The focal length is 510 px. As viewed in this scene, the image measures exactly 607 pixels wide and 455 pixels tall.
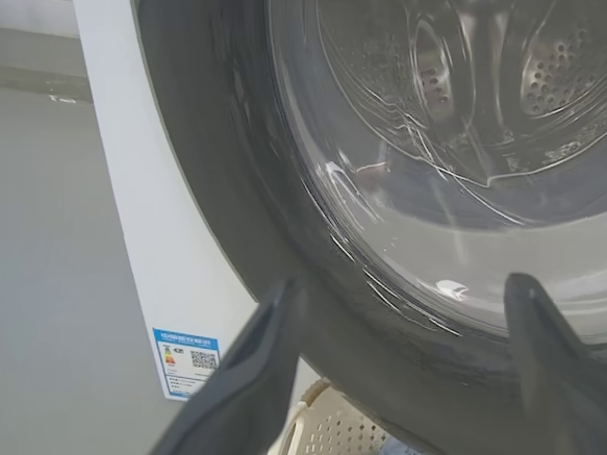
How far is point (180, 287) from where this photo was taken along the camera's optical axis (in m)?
0.500

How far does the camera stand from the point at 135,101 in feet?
1.287

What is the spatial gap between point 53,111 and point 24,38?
186mm

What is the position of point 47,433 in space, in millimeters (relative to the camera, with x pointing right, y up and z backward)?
(-264, -217, -614)

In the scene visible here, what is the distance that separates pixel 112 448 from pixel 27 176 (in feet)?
1.951

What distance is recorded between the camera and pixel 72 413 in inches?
24.86

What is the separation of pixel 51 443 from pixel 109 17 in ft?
1.501

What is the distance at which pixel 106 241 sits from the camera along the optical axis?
0.871 metres

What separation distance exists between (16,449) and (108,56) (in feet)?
1.445

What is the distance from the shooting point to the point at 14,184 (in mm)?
989

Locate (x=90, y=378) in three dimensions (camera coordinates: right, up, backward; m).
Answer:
(-0.242, -0.175, -0.668)

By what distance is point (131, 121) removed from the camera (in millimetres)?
404

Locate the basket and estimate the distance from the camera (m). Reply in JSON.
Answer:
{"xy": [315, 452], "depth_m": 0.492}

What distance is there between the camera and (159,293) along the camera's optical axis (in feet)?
1.673

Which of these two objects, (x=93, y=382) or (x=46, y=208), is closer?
(x=93, y=382)

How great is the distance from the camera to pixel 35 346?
0.712 metres
